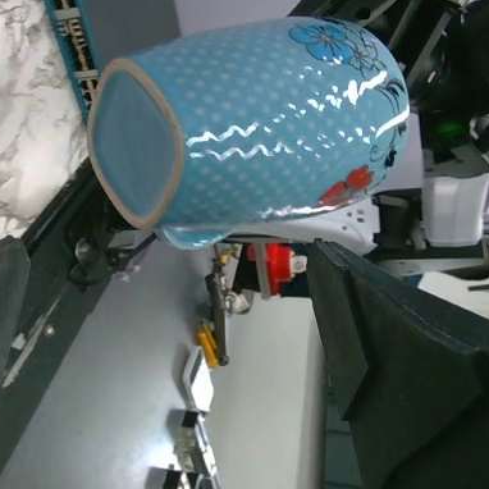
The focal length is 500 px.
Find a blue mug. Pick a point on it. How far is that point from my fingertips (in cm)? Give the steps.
Where the fingertips would meet: at (165, 251), depth ≈ 14.9 cm
Blue mug: at (225, 129), depth ≈ 14.8 cm
Forward = object depth - fingertip depth = 14.8 - 14.9 = -0.1 cm
Right of the fingertips ≈ 1.8 cm
Down from the fingertips ≈ -3.6 cm
Distance = √(forward² + right² + down²) = √((-0.1)² + 1.8² + (-3.6)²) = 4.0 cm
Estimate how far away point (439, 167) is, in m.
0.370
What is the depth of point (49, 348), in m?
0.514
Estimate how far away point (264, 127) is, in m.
0.154
